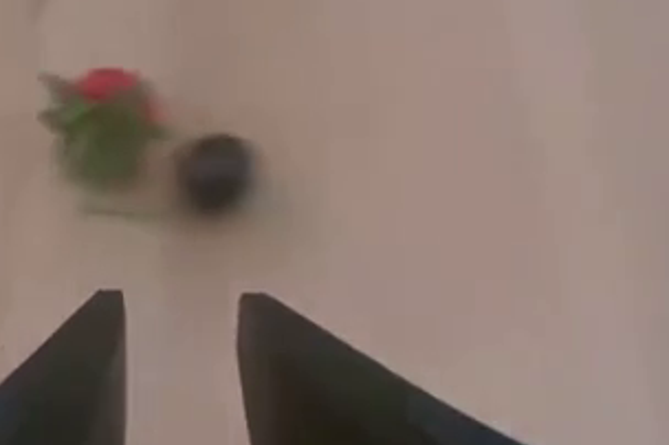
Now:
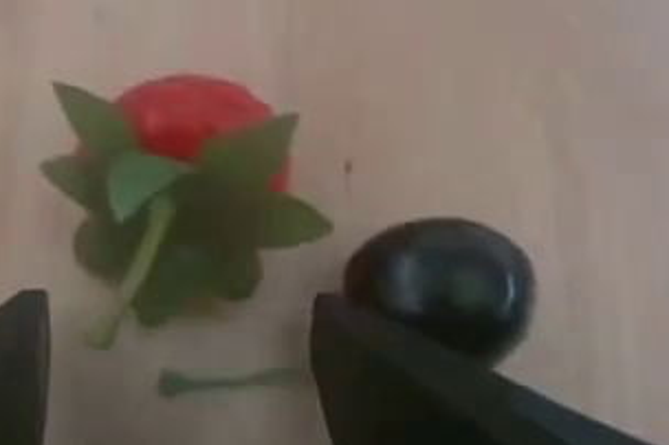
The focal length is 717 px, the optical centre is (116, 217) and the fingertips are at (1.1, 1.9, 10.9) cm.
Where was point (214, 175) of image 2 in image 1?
[115, 111]
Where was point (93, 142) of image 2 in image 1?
[61, 101]
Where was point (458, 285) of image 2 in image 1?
[219, 167]
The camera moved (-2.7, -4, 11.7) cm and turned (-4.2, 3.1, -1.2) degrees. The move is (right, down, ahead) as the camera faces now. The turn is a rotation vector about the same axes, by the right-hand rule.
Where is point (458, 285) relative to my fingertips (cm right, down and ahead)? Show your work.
Same point in image 1: (219, 167)
Lens distortion: small
Without the rotation = (219, 167) rotated by (4.2, -3.1, 1.2) degrees = (182, 116)
Shift in x = 182 − 458 = -276 px
Pixels from centre = 182 − 116 = 66 px
Depth = (focal length × move right − pixels from centre × move ahead) / shift = (717 × (-2.7) − 66 × 11.7) / (-276) = (-1935.9 − 772.2) / (-276) = -2708.1 / (-276) = 9.8 cm
Right of the camera = (x − centre x) × depth / focal length = (458 − 116) × 9.8 / 717 = 4.7 cm
Down from the camera = (y − centre y) × depth / focal length = (285 − 217) × 9.8 / 717 = 0.9 cm
From the fingertips = (right, down, depth) − fingertips = (4.7, 0.9, 9.8) − (1.1, 1.9, 10.9) = (3.6, -1.0, -1.1) cm
Between the fingers? maybe
